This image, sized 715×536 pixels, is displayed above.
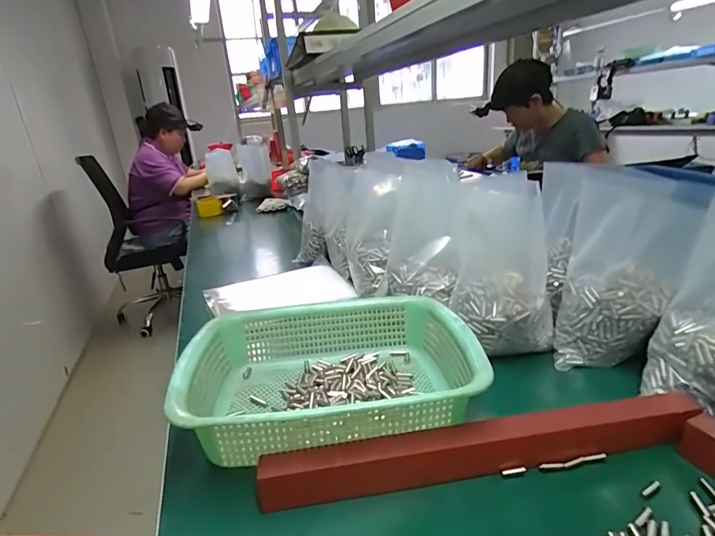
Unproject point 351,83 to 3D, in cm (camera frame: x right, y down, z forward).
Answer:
(-2.6, -76.7, 171.4)

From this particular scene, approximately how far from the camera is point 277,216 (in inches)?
58.52

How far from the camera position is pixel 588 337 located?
0.494m

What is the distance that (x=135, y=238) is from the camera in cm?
226.5

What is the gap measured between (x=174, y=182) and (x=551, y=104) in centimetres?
177.2

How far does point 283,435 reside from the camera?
0.351 m

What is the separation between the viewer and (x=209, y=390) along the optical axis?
1.424ft

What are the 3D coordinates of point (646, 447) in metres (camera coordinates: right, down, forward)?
(0.265, 0.165, 0.378)

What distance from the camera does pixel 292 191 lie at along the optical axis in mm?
1623

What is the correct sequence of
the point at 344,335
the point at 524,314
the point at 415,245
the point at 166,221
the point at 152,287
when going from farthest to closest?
1. the point at 152,287
2. the point at 166,221
3. the point at 415,245
4. the point at 344,335
5. the point at 524,314

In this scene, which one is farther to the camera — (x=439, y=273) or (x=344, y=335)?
(x=439, y=273)

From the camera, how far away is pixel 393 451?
0.348m

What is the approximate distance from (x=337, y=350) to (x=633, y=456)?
333mm

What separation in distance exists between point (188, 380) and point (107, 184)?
2.056m

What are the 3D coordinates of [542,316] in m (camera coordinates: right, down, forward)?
(0.229, 0.060, 0.509)

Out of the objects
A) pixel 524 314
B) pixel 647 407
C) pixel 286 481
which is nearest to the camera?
pixel 286 481

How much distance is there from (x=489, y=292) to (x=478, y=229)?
8.2 cm

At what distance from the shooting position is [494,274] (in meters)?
0.554

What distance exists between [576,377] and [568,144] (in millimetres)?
1156

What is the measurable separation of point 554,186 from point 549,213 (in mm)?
39

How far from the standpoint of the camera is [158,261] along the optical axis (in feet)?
7.460

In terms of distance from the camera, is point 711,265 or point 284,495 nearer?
point 284,495

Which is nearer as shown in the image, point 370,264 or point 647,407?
point 647,407
